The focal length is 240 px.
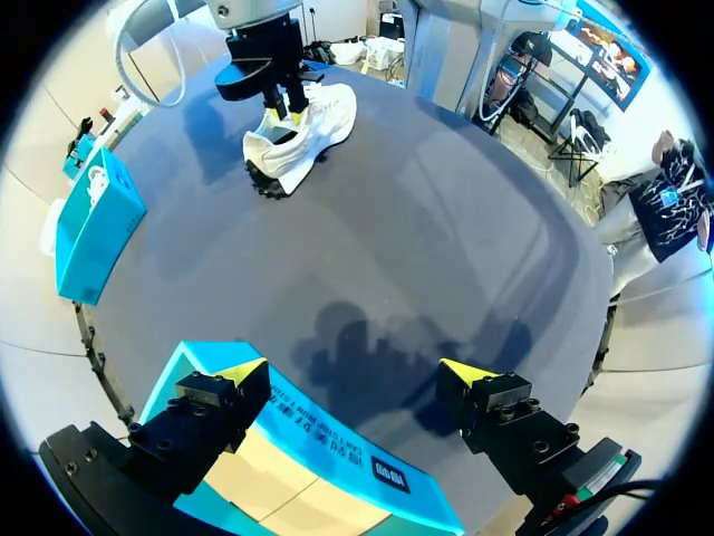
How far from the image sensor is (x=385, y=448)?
269 millimetres

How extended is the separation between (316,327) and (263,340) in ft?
0.262

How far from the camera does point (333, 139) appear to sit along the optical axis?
1.249 ft

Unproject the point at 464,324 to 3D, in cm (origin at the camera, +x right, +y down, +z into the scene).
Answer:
(16.2, 7.5, 31.5)

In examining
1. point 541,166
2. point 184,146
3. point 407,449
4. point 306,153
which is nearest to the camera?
point 407,449

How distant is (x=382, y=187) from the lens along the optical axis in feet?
1.222

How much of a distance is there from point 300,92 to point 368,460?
1.575 ft

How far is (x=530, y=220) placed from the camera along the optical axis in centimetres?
36.0

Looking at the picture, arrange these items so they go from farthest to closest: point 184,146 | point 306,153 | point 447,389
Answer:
point 184,146 → point 306,153 → point 447,389

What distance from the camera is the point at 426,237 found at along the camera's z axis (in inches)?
13.73

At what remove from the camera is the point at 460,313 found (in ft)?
1.048

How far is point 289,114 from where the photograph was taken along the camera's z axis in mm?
308

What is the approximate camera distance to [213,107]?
46.2 cm

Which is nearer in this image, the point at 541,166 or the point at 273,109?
the point at 273,109

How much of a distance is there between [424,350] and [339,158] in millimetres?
349

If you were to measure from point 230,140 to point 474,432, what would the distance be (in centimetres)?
59.8

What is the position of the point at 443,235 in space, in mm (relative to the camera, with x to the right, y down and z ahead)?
(140, -60, 350)

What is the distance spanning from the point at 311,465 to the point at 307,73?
425 millimetres

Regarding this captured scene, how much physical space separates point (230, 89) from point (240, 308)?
0.972 ft

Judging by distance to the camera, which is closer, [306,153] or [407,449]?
[407,449]

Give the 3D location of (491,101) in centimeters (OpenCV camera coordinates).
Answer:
(90.5, -114.1, 104.7)

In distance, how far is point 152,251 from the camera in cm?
34.9

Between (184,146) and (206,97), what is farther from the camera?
(206,97)
